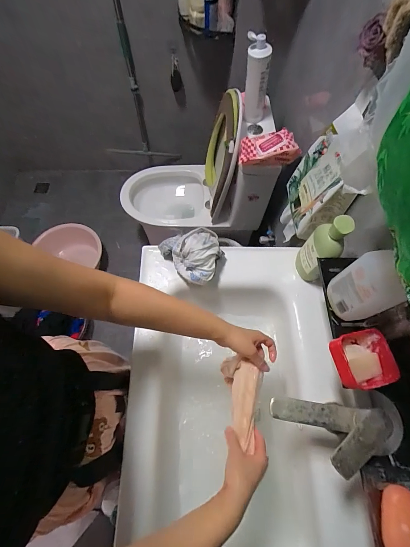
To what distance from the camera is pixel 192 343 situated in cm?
70.2

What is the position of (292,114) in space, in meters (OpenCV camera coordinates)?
(0.335, -0.609, 1.014)

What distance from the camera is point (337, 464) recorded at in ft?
1.226

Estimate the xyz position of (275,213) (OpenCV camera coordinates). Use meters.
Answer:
(0.301, -0.258, 1.125)

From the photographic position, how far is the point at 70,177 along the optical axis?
1.674 metres

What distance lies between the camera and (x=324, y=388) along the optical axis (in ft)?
2.090

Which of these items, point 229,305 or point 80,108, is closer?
point 229,305

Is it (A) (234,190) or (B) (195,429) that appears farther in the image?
(A) (234,190)

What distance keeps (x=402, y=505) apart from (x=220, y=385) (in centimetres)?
38.2

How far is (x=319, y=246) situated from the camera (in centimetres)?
58.6

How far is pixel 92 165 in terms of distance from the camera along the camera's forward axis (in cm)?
171.4

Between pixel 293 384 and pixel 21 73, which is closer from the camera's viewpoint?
pixel 293 384

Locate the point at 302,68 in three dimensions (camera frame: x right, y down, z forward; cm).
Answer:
(33.6, -70.6, 90.9)

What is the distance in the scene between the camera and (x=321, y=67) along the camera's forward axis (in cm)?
88.0

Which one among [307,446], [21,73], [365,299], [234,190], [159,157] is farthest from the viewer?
[159,157]

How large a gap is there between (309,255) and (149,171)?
101.5 cm

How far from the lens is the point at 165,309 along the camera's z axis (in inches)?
18.07

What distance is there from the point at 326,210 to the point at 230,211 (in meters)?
0.534

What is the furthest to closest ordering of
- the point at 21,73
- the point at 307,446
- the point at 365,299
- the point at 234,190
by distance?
the point at 21,73 → the point at 234,190 → the point at 307,446 → the point at 365,299

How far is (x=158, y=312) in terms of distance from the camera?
455 millimetres

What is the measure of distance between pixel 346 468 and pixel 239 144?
0.872 meters

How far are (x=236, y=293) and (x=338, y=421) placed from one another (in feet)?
1.162

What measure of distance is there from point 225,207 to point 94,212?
971 mm
